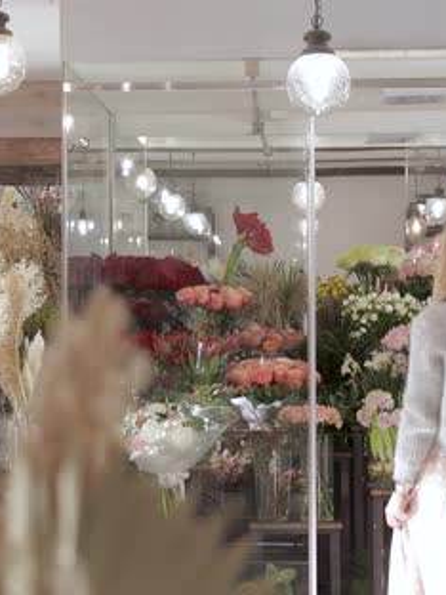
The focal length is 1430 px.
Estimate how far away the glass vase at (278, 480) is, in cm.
512.1
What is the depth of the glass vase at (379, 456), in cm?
505.9
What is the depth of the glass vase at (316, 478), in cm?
510.5
